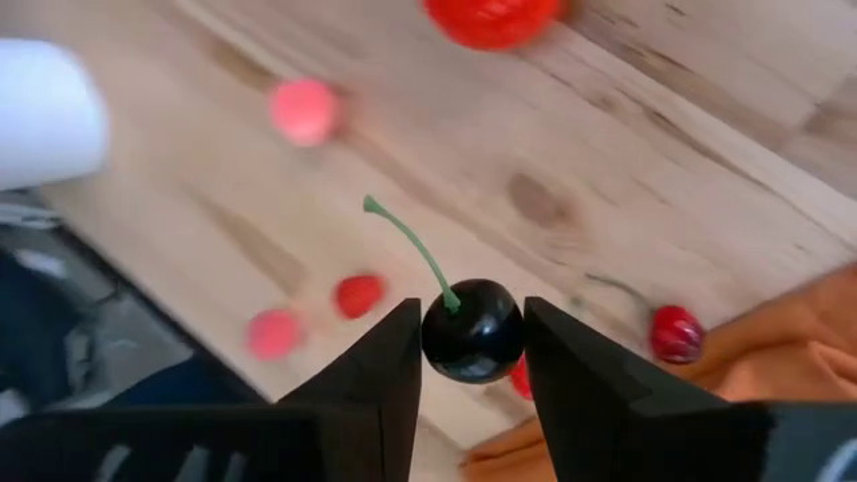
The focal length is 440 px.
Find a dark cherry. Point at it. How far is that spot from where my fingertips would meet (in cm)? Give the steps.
Where the fingertips would meet: at (479, 315), depth: about 10.9 cm
Dark cherry: at (472, 330), depth: about 10.2 cm
Ahead = object depth - fingertip depth = 10.2 - 10.9 = -0.7 cm
Right of the fingertips: about -0.2 cm
Down from the fingertips: about 0.2 cm
Total distance = sqrt(ahead^2 + right^2 + down^2) = sqrt((-0.7)^2 + (-0.2)^2 + 0.2^2) = 0.8 cm
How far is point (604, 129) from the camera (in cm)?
17.2
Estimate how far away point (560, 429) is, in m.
0.08
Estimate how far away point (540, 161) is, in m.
0.19
